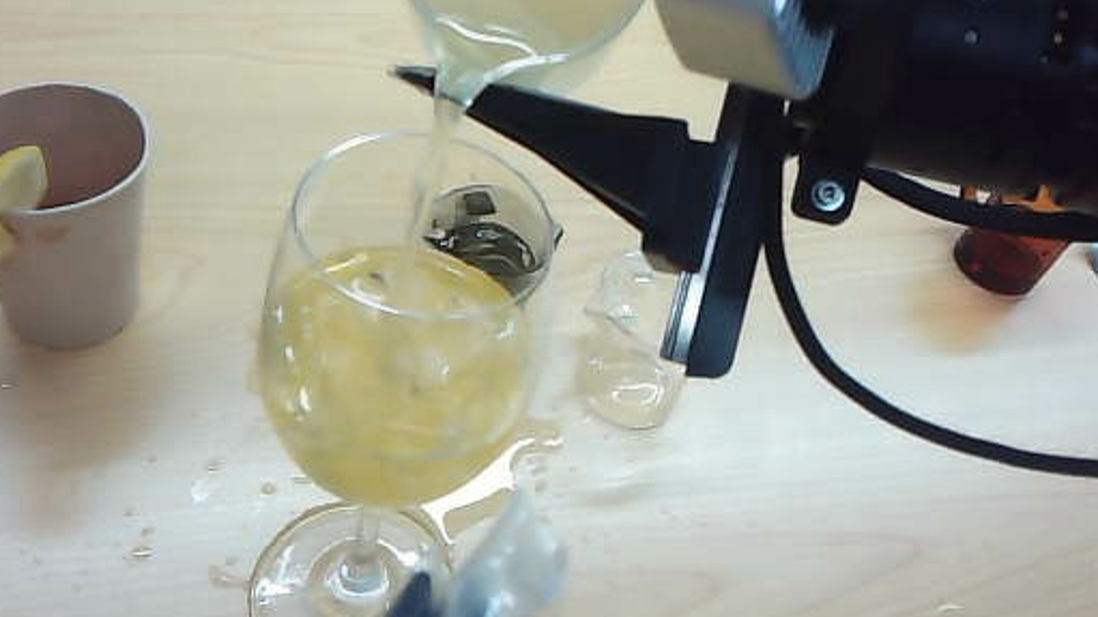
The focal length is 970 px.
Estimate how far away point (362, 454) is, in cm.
24.7
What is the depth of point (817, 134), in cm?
21.6
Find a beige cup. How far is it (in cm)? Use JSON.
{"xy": [67, 284], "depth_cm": 38.6}
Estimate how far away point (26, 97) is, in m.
0.40
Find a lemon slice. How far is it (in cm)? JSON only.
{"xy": [13, 181], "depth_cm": 34.1}
